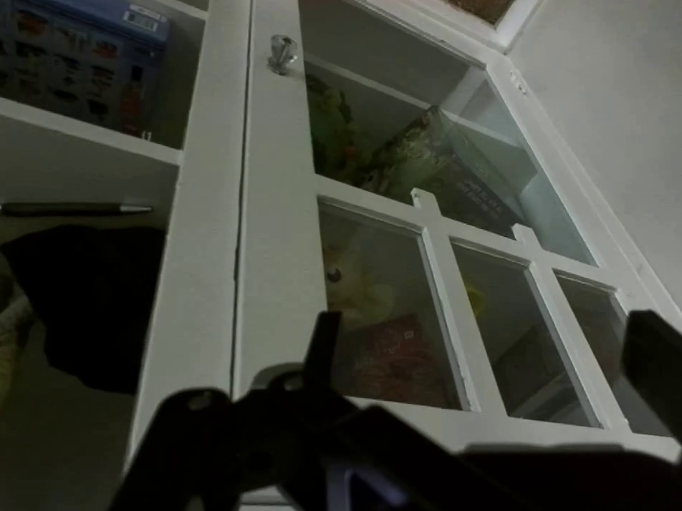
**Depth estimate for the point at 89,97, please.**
The point at 89,97 sits about 641 mm away.

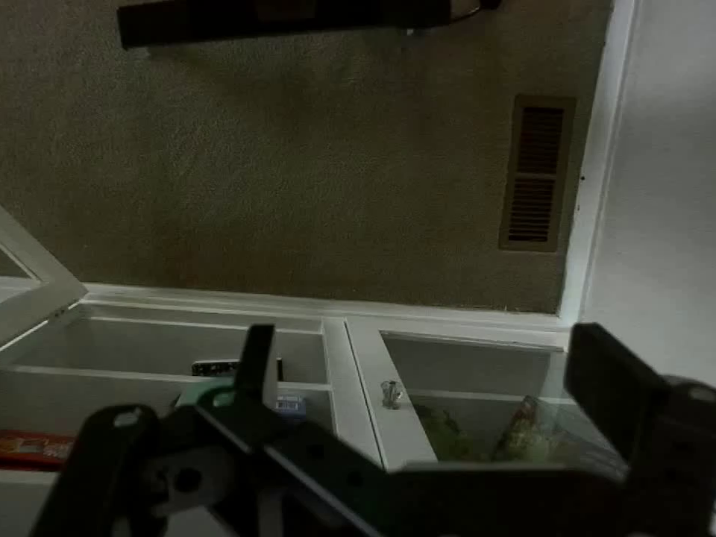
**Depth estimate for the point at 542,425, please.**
The point at 542,425 sits about 823 mm away.

